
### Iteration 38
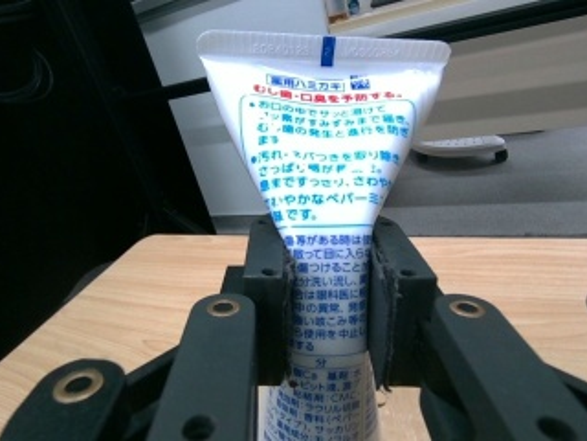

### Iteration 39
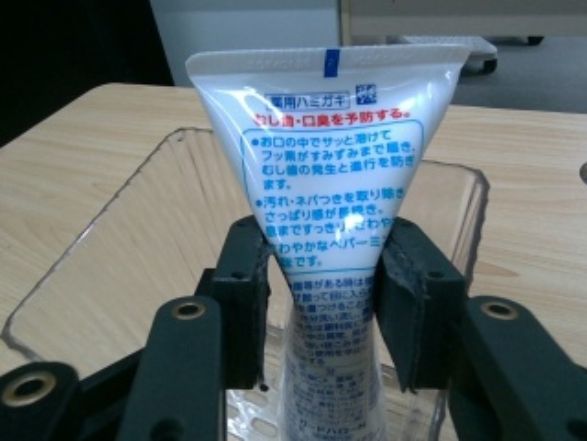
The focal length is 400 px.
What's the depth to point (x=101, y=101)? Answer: Roughly 18.4 in.
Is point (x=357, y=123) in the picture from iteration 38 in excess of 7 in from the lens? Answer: No.
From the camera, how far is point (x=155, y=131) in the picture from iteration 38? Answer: Roughly 55.6 in.
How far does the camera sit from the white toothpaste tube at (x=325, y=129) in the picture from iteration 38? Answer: Roughly 3.7 in.
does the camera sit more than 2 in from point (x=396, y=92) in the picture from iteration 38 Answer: Yes.
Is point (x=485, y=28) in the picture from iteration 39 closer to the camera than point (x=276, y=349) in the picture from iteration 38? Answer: No.
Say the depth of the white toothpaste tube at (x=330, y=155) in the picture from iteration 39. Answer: Roughly 3.3 in.
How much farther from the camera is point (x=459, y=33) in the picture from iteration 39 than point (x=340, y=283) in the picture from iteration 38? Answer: 40.9 in.
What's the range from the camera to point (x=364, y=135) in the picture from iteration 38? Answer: Roughly 3.7 in.
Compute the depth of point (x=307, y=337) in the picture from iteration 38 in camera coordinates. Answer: Roughly 3.5 in.
